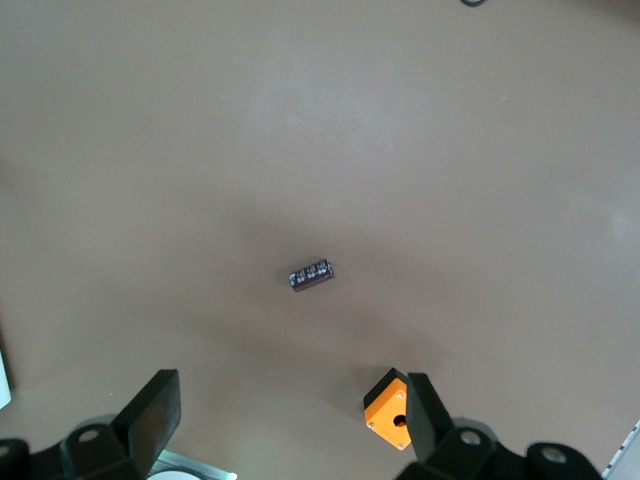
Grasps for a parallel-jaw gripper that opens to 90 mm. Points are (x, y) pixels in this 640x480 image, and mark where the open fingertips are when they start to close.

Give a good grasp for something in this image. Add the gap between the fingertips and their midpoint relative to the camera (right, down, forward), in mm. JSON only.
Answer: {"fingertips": [[306, 259], [318, 287]], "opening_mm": 48, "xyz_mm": [-15, 48, 582]}

